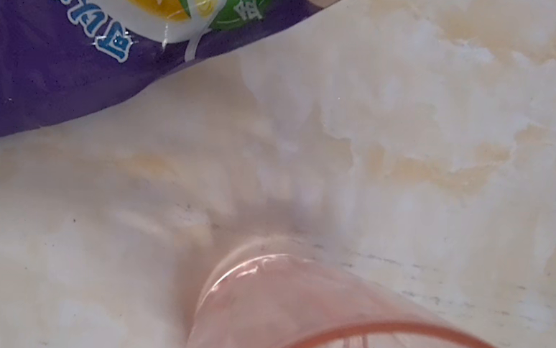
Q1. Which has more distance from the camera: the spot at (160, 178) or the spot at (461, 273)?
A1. spot at (461, 273)

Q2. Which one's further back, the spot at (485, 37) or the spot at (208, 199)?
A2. spot at (485, 37)

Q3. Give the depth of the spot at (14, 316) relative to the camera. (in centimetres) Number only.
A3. 13.3

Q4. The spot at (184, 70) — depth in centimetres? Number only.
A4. 15.3

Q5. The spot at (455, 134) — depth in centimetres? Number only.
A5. 19.3

